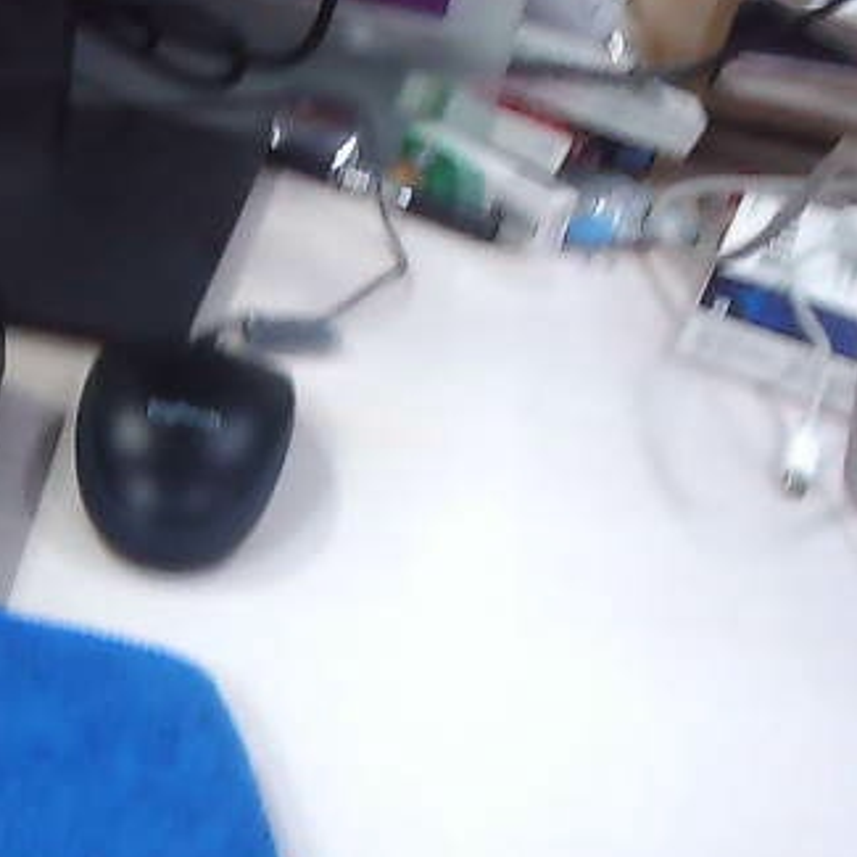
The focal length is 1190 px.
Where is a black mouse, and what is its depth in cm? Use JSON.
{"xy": [183, 433], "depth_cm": 32.1}
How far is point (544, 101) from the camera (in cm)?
60.9
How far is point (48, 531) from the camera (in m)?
0.329
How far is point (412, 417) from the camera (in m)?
0.415
